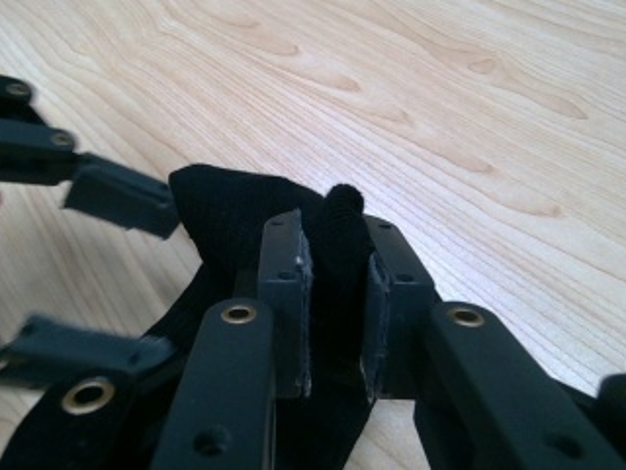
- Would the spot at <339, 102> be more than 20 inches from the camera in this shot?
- No.
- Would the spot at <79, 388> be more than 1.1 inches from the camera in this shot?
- Yes.
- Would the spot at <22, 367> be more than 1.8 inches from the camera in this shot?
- Yes.
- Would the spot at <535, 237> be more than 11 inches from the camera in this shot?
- No.
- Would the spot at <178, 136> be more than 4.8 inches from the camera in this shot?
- Yes.
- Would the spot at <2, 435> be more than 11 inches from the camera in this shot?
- No.
